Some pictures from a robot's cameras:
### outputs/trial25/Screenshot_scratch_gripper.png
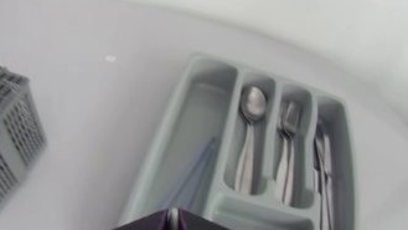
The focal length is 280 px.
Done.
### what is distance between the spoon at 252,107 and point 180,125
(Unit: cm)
12.1 centimeters

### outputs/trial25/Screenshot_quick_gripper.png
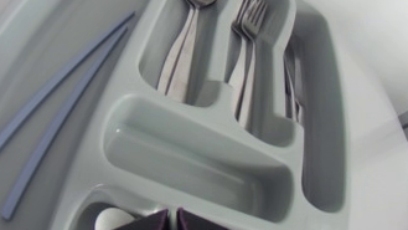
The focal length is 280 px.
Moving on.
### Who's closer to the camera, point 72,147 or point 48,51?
point 72,147

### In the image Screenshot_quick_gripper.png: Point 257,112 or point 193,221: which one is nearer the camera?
point 193,221

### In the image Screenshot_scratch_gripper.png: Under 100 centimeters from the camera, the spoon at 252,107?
yes

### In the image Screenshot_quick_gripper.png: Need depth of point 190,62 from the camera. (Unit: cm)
23.8 centimeters

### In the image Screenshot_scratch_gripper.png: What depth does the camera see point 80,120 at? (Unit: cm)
40.6 centimeters

